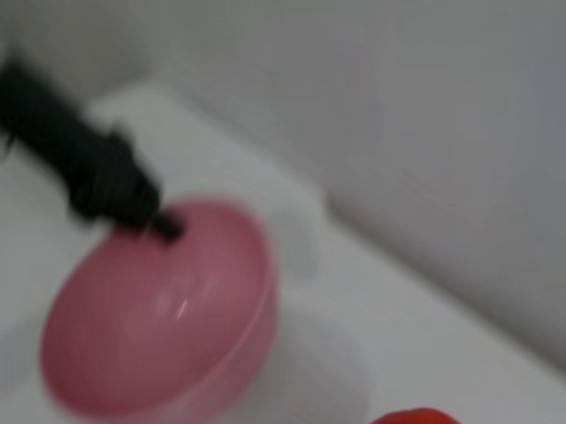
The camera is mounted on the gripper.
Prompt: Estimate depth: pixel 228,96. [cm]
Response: Somewhere near 65.7 centimetres.

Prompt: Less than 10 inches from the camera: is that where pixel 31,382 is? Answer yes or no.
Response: no

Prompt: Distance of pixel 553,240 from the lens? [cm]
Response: Roughly 39.9 centimetres.

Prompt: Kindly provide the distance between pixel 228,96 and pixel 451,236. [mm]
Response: Somewhere around 327 millimetres.

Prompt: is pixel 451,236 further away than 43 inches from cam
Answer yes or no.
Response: no

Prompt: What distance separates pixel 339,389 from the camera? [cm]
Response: The depth is 43.7 centimetres.

